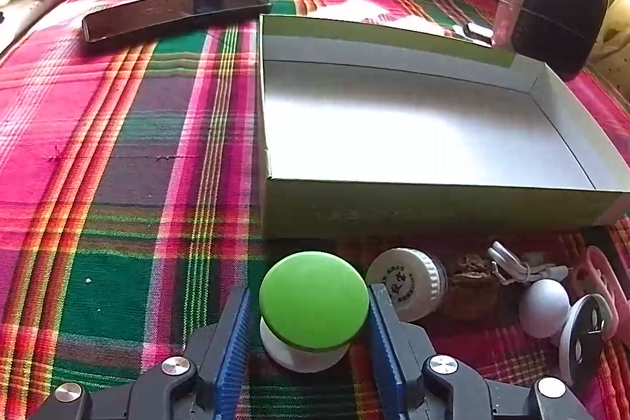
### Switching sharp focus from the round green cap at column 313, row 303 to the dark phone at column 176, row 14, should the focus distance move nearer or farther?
farther

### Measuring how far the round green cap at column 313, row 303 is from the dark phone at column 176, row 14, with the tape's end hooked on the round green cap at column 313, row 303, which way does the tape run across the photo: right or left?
left

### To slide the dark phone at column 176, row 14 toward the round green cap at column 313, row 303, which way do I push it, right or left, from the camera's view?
right

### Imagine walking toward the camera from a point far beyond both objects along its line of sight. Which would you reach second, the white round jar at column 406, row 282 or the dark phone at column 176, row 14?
the white round jar

